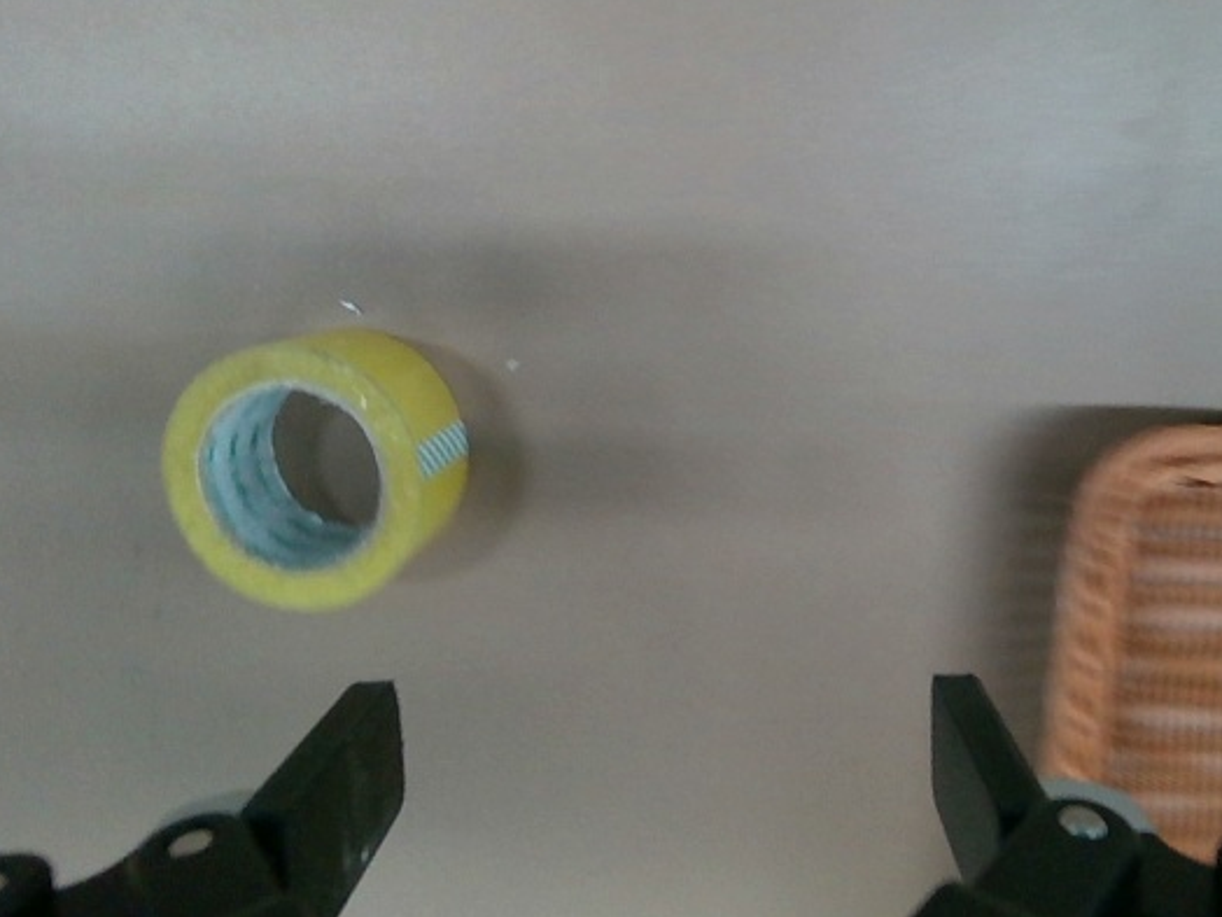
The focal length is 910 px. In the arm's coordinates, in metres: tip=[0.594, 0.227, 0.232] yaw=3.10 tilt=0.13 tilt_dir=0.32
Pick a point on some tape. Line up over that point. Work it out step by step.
Tape: at (283, 554)
Spot straight below the gripper: (757, 428)
Error right in the image ≈ -0.185 m
Error up in the image ≈ -0.044 m
Image right, in the arm's axes = (cos(yaw), sin(yaw)) = (cos(3.10), sin(3.10)) = (-0.999, 0.042)
Image up, in the arm's axes = (-sin(yaw), cos(yaw)) = (-0.042, -0.999)
Move = error right × image right + error up × image up = -0.185 × (-0.999, 0.042) + (-0.044) × (-0.042, -0.999) = (0.187, 0.036) m
New position = tip + move = (0.594, 0.227) + (0.187, 0.036) = (0.781, 0.263) m
Distance to move = √(0.187² + 0.036²) = 0.190 m
Lined up to begin with (within 0.02 m)? 0.190 ≥ 0.02, so no
